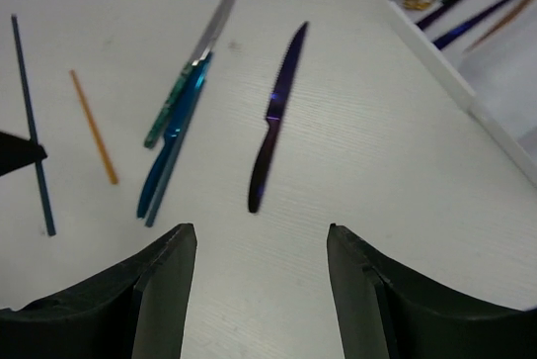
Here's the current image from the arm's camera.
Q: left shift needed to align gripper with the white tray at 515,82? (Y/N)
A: N
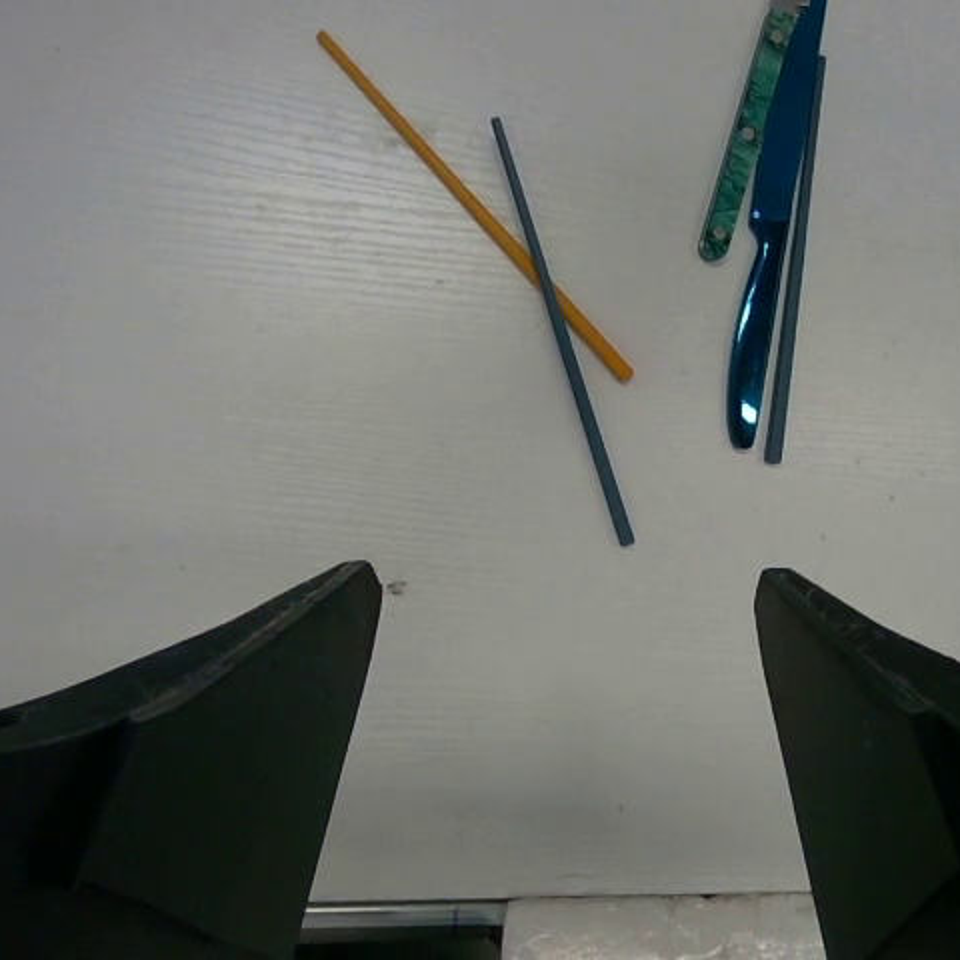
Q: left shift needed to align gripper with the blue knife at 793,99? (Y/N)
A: N
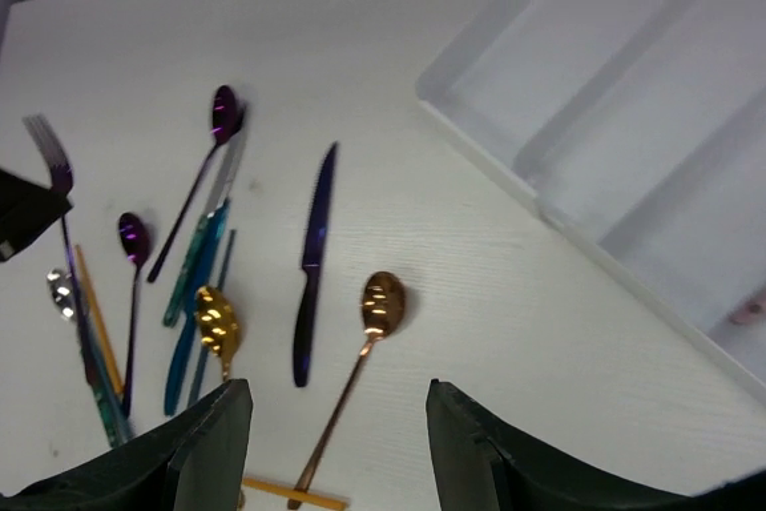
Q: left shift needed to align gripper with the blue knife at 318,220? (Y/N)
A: Y
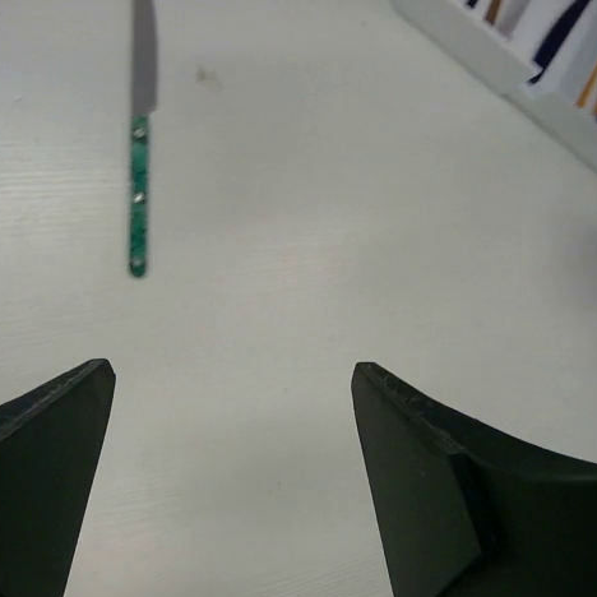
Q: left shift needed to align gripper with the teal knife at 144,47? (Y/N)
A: Y
